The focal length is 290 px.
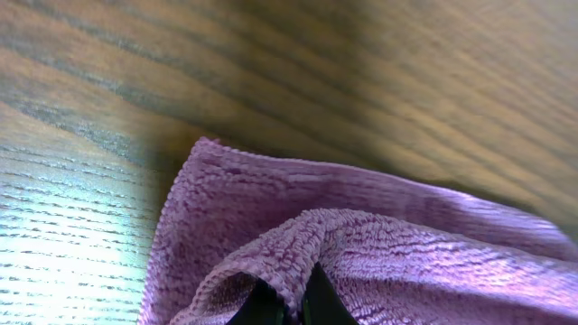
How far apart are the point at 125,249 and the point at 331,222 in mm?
79

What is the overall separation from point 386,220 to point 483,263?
66 mm

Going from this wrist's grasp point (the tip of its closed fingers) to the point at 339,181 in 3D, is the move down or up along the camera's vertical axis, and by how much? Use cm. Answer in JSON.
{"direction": "up", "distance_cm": 2.6}

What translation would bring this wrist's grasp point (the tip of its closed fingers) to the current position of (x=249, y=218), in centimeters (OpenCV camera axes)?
(-1.6, -1.1, 2.7)

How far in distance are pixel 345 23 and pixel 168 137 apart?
0.289 ft

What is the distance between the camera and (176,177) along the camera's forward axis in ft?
0.358

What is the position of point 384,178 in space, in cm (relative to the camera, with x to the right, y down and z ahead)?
(4.5, 0.7, 14.2)

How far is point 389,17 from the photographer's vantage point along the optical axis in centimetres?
13.5

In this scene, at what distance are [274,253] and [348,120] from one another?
0.246ft

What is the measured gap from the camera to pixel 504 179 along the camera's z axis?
0.595 feet

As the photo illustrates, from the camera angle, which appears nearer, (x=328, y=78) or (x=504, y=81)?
(x=328, y=78)

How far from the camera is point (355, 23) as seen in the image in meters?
0.129

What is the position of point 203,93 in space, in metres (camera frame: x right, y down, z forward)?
(-0.033, -0.026, 0.110)

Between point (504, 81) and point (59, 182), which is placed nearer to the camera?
point (59, 182)

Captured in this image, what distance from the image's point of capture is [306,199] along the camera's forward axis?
0.130 m

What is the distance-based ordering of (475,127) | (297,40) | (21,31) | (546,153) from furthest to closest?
(546,153)
(475,127)
(297,40)
(21,31)

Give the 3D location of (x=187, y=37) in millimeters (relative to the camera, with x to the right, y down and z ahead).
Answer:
(-37, -45, 105)

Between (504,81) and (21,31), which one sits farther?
(504,81)

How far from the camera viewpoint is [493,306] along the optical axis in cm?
16.9

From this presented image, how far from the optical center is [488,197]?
0.178 metres

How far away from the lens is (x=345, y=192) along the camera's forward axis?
0.137 metres

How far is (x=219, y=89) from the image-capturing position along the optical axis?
0.365ft

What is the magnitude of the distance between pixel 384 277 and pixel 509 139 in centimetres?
11.9

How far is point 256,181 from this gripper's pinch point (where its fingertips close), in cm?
3.9

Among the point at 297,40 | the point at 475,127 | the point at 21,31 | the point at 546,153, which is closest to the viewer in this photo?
the point at 21,31

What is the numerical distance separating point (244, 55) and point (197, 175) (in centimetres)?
5.0

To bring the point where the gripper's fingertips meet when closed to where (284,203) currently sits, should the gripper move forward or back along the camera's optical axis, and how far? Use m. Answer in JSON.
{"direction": "forward", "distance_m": 0.032}
